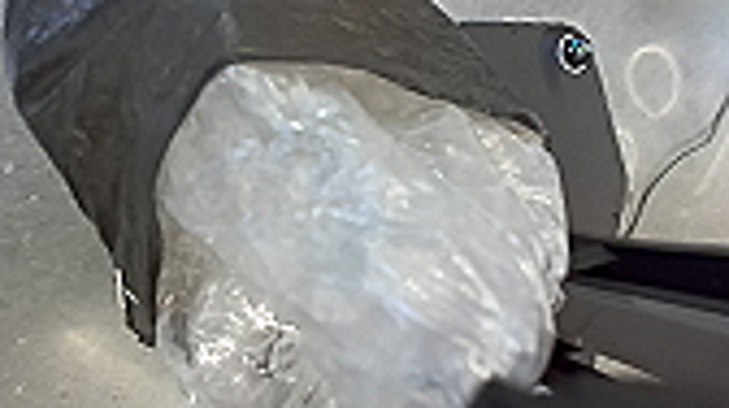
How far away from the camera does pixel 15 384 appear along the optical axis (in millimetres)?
587

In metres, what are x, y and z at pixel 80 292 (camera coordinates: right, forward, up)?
(-0.455, 0.630, -0.143)

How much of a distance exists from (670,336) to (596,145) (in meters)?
0.469

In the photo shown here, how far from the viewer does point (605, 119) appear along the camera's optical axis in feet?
1.869

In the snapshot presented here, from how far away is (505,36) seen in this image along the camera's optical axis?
20.81 inches

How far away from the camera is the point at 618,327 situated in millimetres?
182

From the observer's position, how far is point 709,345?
15.6 centimetres

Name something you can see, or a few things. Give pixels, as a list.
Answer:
- dark film [88, 132]

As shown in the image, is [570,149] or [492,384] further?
[570,149]

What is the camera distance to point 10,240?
58.6cm

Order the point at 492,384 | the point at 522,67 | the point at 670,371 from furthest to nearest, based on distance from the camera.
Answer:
the point at 522,67
the point at 670,371
the point at 492,384

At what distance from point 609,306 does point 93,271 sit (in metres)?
0.717

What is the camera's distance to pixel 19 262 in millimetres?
595

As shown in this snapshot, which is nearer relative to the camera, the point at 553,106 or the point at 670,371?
the point at 670,371

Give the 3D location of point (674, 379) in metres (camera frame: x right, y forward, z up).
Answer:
(0.127, 0.161, -0.072)

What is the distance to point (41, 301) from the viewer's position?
608 millimetres

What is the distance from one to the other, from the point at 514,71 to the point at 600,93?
0.148 metres

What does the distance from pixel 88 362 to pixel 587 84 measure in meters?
0.884
